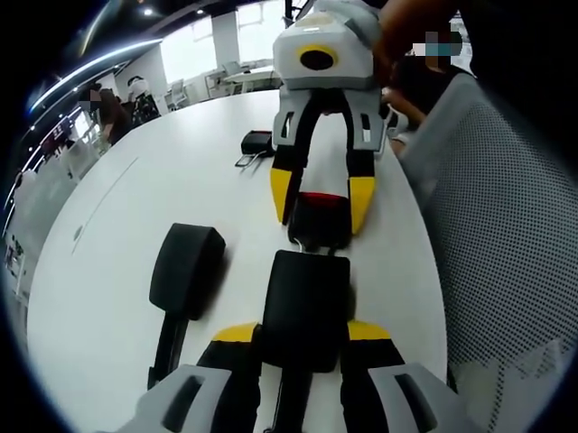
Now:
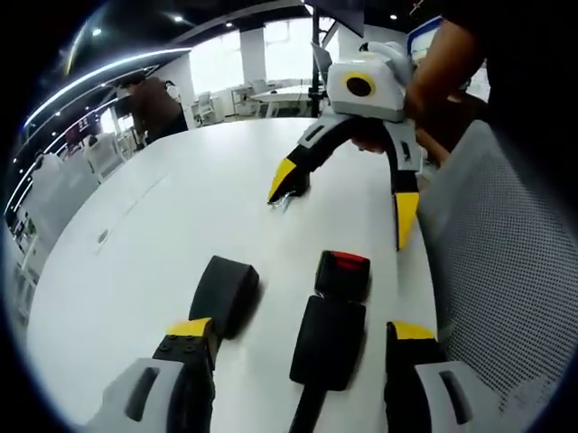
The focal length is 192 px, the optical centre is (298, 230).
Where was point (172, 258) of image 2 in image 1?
[140, 238]
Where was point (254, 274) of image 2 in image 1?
[217, 237]
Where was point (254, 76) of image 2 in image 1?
[227, 59]
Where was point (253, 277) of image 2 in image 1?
[216, 240]
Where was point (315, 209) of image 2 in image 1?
hidden
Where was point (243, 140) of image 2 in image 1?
[213, 115]
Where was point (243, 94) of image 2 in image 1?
[217, 78]
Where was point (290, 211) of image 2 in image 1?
[260, 172]
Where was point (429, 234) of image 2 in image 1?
[416, 188]
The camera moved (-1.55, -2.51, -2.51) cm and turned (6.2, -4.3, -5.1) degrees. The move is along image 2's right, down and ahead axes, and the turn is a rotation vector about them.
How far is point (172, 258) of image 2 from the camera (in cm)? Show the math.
Same point in image 1: (140, 238)
Lens distortion: too large to triangulate
Depth ≈ 21.8 cm
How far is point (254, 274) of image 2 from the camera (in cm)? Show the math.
Same point in image 1: (217, 237)
Lens distortion: small
Without the rotation = (217, 237) rotated by (-6.2, 4.3, 5.1) degrees = (232, 251)
Shift in y = 251 − 274 = -23 px
Pixels from centre = 251 − 230 = 21 px
Depth = (focal length × move down − pixels from centre × move ahead) / shift = (192 × (-2.51) − 21 × (-2.51)) / (-23) = (-481.92 − (-52.71)) / (-23) = -429.21 / (-23) = 18.7 cm
